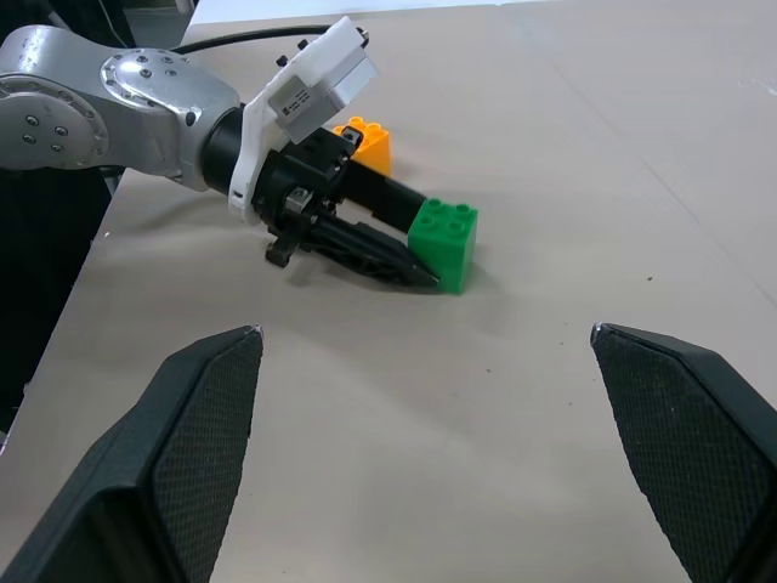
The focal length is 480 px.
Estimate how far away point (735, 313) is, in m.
0.247
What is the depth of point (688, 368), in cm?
7.3
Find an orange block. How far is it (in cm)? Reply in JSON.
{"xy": [373, 152], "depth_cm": 30.6}
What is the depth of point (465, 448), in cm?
19.9
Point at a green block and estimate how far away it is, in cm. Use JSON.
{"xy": [441, 236], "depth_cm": 24.3}
